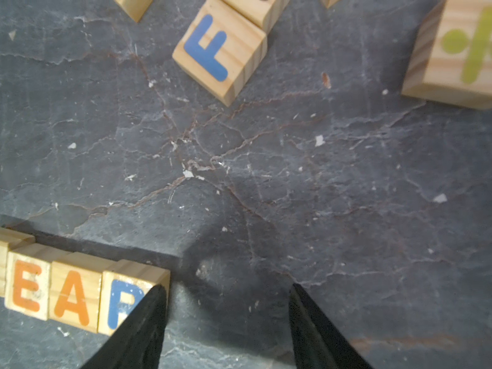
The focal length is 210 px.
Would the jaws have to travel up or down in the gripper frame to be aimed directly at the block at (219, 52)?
up
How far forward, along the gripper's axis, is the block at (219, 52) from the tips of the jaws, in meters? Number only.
0.039
